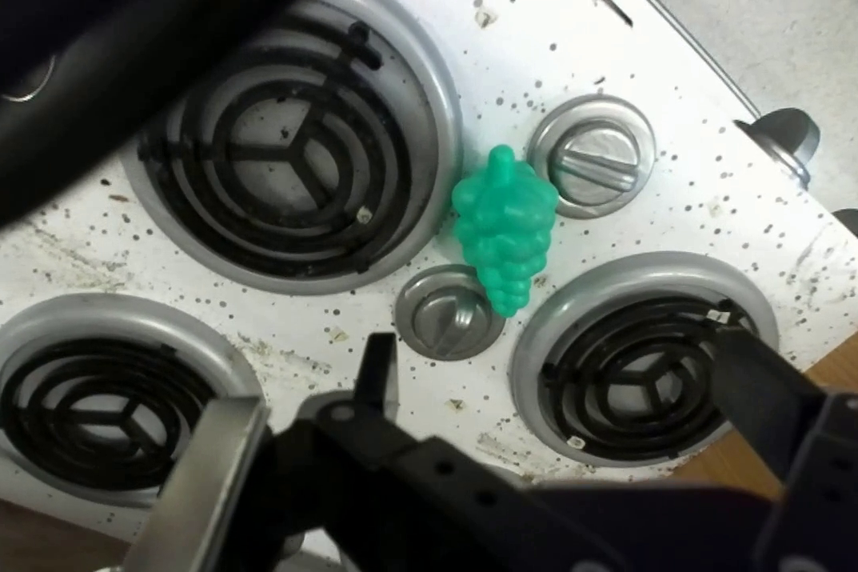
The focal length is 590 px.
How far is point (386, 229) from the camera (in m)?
0.24
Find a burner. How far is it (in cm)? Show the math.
Position in the image: (299, 161)
Edge pixels: (230, 58), (403, 263)
Size in the image = sqrt((403 - 230)^2 + (263 - 58)^2) = 268 px
True size: about 10.1 cm
Distance from the camera = focal length * true size / size in the image = 590 * 10.1 / 268 = 22.2 cm
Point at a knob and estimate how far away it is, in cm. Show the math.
Position in the image: (590, 146)
Edge pixels: (567, 102), (623, 206)
Size in the image = sqrt((623 - 567)^2 + (206 - 102)^2) = 118 px
True size: about 4.8 cm
Distance from the camera = focal length * true size / size in the image = 590 * 4.8 / 118 = 24.0 cm
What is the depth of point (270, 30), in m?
0.21
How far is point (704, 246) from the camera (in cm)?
26.2
